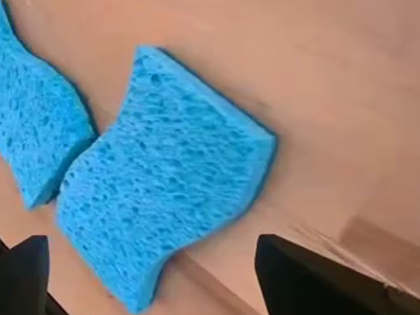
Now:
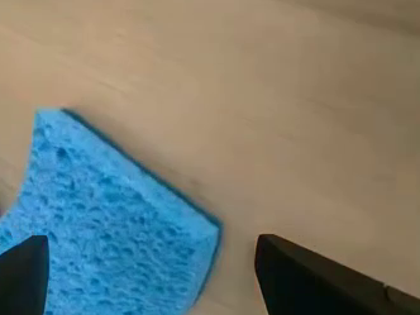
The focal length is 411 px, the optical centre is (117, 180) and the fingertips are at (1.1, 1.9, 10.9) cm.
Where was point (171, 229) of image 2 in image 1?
[235, 132]
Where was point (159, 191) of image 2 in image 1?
[228, 108]
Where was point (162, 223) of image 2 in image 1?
[228, 128]
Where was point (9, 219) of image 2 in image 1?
[109, 133]
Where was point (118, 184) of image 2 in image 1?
[196, 99]
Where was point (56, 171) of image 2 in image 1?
[149, 92]
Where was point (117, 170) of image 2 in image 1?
[196, 89]
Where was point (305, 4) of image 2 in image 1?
out of view
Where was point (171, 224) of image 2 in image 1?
[235, 128]
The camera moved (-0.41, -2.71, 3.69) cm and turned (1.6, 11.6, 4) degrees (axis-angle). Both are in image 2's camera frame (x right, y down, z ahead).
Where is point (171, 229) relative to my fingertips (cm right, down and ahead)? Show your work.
Match in image 1: (235, 132)
Lens distortion: small
Without the rotation = (235, 132) rotated by (-1.6, -11.6, -4) degrees = (146, 140)
Disparity in y = 140 - 229 = -89 px
Pixels from centre = 140 - 180 = -40 px
Depth = (focal length * move down - pixels from centre * move ahead) / disparity = (411 * (-2.71) - (-40) * 3.69) / (-89) = (-1113.81 - (-147.6)) / (-89) = -966.21 / (-89) = 10.9 cm
Right of the camera = (x - centre x) * depth / focal length = (171 - 117) * 10.9 / 411 = 1.4 cm
Down from the camera = (y - centre y) * depth / focal length = (229 - 180) * 10.9 / 411 = 1.3 cm
Offset = (right, down, depth) - fingertips = (1.4, 1.3, 10.9) - (1.1, 1.9, 10.9) = (0.3, -0.6, 0.0) cm
Is that point where the fingertips would close? yes
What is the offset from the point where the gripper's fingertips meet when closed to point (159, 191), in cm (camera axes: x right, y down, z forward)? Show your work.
Match in image 1: (228, 108)
Lens distortion: small
Without the rotation = (228, 108) rotated by (-1.6, -11.6, -4) degrees = (137, 117)
Disparity in y = 117 - 191 = -74 px
Pixels from centre = 117 - 180 = -63 px
Depth = (focal length * move down - pixels from centre * move ahead) / disparity = (411 * (-2.71) - (-63) * 3.69) / (-74) = (-1113.81 - (-232.47)) / (-74) = -881.34 / (-74) = 11.9 cm
Right of the camera = (x - centre x) * depth / focal length = (159 - 117) * 11.9 / 411 = 1.2 cm
Down from the camera = (y - centre y) * depth / focal length = (191 - 180) * 11.9 / 411 = 0.3 cm
Offset = (right, down, depth) - fingertips = (1.2, 0.3, 11.9) - (1.1, 1.9, 10.9) = (0.1, -1.6, 1.0) cm
Is that point where the fingertips would close? maybe
